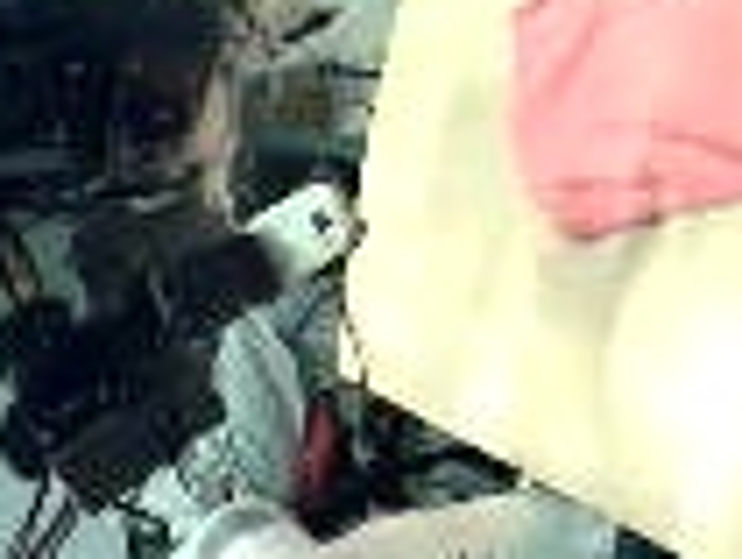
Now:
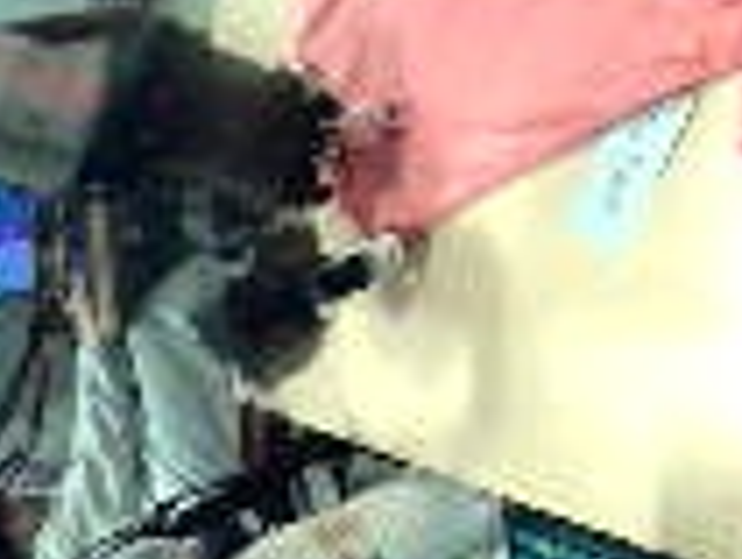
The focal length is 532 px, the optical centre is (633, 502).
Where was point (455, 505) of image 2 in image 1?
[571, 528]
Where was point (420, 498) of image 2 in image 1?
[541, 514]
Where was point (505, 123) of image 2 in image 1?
[731, 159]
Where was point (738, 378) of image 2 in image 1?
out of view
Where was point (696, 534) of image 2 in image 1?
out of view
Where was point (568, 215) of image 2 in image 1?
out of view
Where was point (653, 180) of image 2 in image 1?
out of view
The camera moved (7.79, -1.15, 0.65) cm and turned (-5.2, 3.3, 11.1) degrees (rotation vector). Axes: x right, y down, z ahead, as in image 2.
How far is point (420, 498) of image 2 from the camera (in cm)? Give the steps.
In image 1: (541, 514)
Lens distortion: too large to triangulate
Depth by eye ≈ 45.4 cm
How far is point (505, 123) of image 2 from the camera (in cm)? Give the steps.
In image 1: (731, 159)
Lens distortion: too large to triangulate
Depth by eye ≈ 27.9 cm
